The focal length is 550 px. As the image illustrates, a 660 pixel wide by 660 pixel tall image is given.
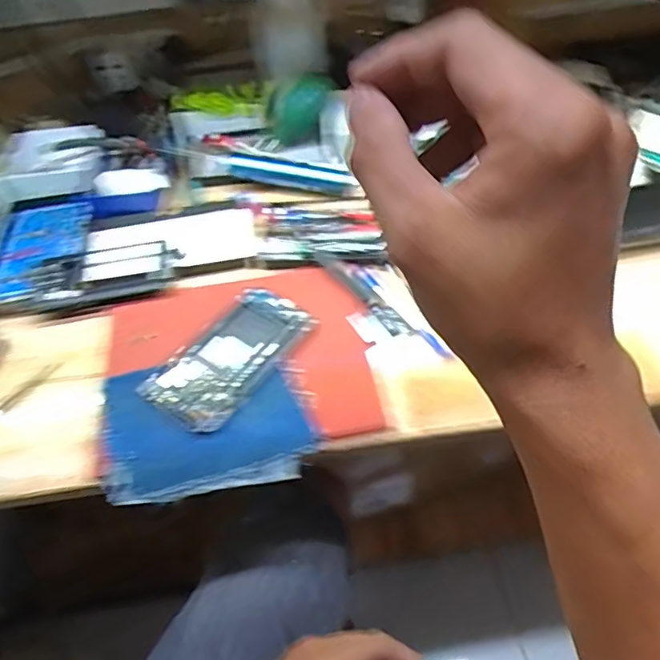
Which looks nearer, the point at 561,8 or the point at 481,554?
the point at 561,8

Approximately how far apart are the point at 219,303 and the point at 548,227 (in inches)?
17.43

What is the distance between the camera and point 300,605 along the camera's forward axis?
20.92 inches

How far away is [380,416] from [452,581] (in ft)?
2.354

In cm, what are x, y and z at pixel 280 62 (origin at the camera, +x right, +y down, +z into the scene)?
(-7.1, -38.4, 78.7)

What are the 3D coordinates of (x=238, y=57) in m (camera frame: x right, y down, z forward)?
(-0.141, -0.420, 0.844)

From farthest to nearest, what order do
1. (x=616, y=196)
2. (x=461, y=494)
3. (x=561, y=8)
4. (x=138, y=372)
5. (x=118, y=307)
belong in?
(x=461, y=494) > (x=561, y=8) > (x=118, y=307) > (x=138, y=372) > (x=616, y=196)

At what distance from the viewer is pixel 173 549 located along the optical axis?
3.152ft

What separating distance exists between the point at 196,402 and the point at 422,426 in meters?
0.195

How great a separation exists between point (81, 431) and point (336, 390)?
22.7 centimetres

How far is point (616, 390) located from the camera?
17.7 centimetres

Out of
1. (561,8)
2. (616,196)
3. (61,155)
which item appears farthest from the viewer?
(561,8)

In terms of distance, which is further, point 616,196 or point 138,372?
point 138,372

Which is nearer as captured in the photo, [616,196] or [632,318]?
[616,196]

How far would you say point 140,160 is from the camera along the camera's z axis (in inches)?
29.61

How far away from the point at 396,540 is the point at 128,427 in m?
0.728

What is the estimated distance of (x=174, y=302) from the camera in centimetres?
56.9

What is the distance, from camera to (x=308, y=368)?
0.497m

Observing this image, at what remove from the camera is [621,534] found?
17.4cm

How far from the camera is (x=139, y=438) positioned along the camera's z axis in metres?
0.460

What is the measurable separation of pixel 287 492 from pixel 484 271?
88.0 centimetres

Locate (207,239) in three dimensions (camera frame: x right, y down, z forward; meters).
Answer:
(-0.147, -0.108, 0.654)

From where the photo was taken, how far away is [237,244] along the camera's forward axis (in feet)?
2.053
